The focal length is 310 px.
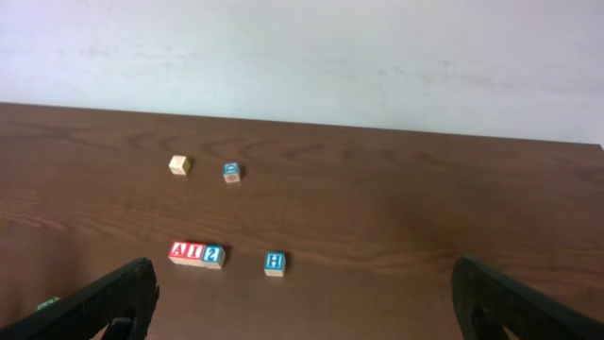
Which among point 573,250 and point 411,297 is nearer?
point 411,297

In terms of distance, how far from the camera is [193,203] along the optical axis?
62.8 centimetres

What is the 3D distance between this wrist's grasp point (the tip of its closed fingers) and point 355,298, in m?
0.449

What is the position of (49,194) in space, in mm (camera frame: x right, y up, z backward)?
(-542, -55, -659)

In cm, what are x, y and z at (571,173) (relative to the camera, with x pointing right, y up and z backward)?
(56.3, -1.0, -62.7)

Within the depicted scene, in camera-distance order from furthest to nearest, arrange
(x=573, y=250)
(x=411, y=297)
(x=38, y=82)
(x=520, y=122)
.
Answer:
(x=38, y=82)
(x=520, y=122)
(x=573, y=250)
(x=411, y=297)

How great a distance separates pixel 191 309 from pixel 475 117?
699 millimetres

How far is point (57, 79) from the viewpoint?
0.819 m

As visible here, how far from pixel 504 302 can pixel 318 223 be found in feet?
1.716

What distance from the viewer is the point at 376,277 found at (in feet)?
1.696

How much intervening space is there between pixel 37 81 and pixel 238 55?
23.90 inches

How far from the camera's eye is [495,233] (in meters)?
0.554

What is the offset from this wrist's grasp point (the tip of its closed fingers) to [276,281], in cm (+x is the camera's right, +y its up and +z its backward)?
(-3.9, -15.8, -42.6)

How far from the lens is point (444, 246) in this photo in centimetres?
54.4

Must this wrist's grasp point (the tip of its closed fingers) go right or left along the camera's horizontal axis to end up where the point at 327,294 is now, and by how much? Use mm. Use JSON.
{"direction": "right", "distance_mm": 48}

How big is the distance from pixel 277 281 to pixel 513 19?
0.615 m

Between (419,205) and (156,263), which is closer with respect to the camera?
(156,263)

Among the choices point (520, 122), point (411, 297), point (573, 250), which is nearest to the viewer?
point (411, 297)

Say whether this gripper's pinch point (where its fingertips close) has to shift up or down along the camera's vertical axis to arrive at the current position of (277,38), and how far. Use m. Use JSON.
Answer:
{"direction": "up", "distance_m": 0.303}

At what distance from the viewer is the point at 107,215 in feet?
2.027

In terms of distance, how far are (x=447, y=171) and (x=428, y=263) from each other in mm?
219

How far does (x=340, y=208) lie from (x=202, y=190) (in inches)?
11.42

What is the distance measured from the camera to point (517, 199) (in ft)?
1.953

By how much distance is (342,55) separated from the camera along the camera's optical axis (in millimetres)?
634

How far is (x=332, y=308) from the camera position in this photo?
0.491m

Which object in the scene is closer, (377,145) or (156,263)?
(156,263)

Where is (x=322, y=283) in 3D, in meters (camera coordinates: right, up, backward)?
(0.039, -0.194, -0.515)
